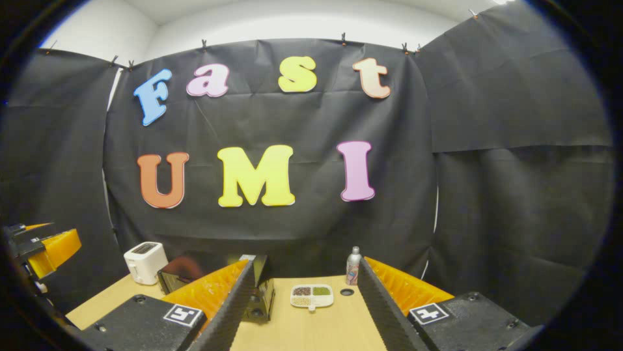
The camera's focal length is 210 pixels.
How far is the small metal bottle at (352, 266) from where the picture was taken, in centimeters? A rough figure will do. 72 cm
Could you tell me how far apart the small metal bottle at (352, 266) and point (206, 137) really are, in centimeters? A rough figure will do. 88 cm
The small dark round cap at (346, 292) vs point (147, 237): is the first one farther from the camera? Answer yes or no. no
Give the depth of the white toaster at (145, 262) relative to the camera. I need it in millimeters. 567 mm
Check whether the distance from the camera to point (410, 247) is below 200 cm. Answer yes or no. yes
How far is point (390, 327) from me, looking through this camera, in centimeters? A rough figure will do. 7 cm
